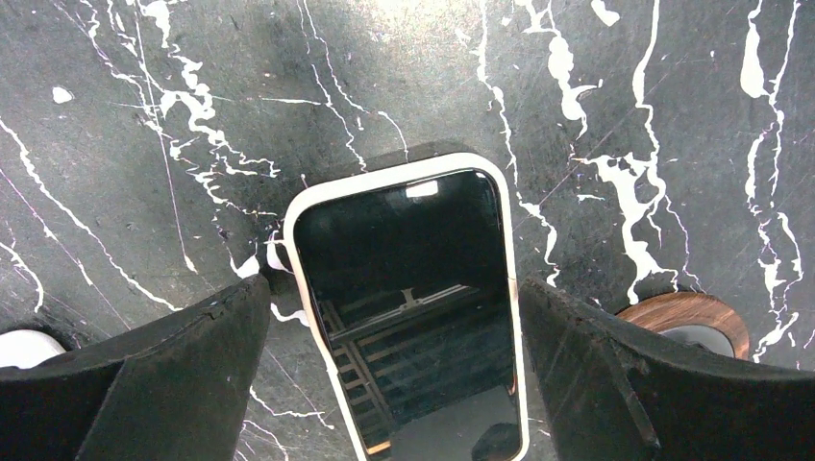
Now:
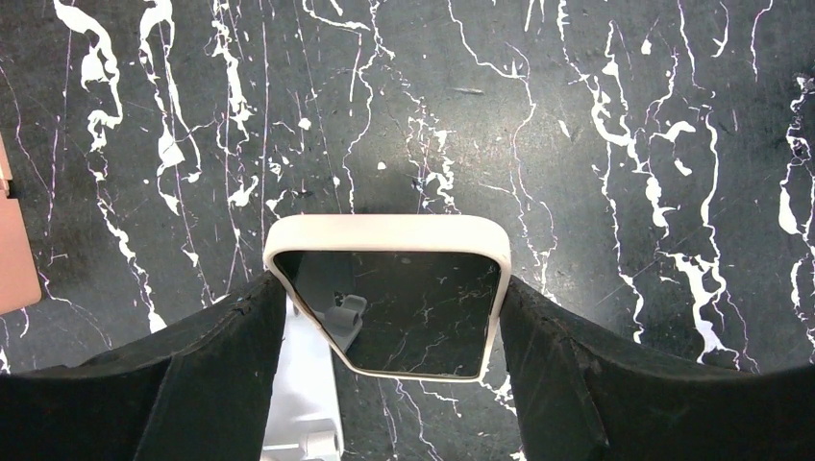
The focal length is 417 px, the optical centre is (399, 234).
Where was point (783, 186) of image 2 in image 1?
[752, 22]
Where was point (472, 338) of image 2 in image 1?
moved
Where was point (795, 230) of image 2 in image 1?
[760, 90]
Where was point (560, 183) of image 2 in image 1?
[406, 73]
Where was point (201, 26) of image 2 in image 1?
out of view
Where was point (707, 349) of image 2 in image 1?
[641, 275]
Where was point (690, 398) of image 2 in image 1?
on the gripper
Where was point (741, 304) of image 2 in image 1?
[683, 210]
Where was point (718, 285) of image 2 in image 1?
[655, 191]
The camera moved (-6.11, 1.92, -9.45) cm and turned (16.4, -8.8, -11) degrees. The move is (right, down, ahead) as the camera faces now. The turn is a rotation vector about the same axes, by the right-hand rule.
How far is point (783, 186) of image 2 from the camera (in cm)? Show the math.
Same point in image 1: (752, 22)
Lens distortion: small
With the camera's turn undone = (752, 22) rotated by (-16.4, 8.8, 11) degrees = (869, 214)
Parallax in x = 869 - 783 = 86 px
Pixels from centre = 869 - 399 = 470 px
Depth = (focal length * move right - pixels from centre * move ahead) / parallax = (417 * (-6.11) - 470 * (-9.45)) / 86 = (-2547.87 - (-4441.5)) / 86 = 1893.63 / 86 = 22.0 cm
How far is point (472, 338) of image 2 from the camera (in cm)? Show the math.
Same point in image 1: it moved, so can't triangulate
Depth by eye: about 14.3 cm
